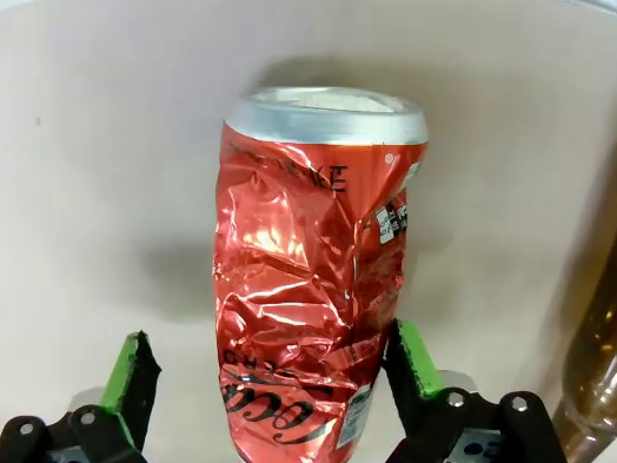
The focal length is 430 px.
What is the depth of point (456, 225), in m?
0.133
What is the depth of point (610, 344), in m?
0.115
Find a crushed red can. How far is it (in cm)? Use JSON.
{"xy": [319, 160], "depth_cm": 9.4}
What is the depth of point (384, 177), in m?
0.096
